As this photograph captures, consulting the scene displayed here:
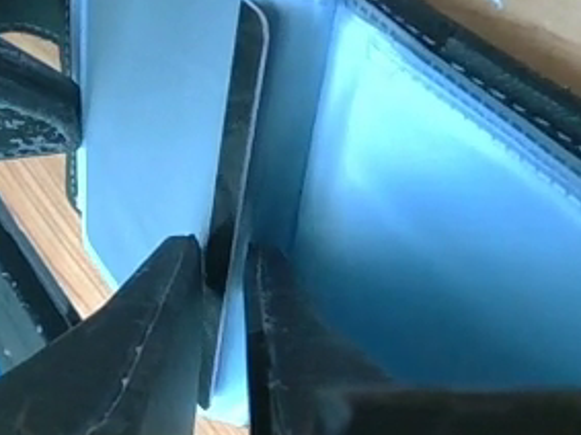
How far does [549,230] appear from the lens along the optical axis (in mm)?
98

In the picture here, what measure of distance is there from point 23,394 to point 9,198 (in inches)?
7.80

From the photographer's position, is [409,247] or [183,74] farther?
[183,74]

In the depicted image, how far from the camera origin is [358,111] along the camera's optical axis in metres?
0.118

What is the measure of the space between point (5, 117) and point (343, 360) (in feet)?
0.351

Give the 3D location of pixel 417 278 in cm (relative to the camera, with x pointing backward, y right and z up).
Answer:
(-11.8, 1.7, -0.8)

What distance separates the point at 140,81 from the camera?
15.4 centimetres

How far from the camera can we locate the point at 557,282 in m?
0.099

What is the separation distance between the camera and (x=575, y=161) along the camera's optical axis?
3.80 inches

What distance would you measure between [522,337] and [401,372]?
0.085 ft

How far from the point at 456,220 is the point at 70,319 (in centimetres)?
20.9

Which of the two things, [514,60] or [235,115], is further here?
[235,115]

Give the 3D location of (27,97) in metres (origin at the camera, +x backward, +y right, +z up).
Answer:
(-0.171, -0.052, 0.024)

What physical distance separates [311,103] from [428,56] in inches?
0.89

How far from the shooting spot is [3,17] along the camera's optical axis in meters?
0.191

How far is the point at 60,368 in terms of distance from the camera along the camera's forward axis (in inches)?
3.62

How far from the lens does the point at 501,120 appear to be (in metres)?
0.100

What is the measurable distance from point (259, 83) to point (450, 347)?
44 millimetres

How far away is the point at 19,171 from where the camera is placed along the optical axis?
0.837 feet

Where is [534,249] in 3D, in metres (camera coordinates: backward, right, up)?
(-0.101, 0.027, -0.003)
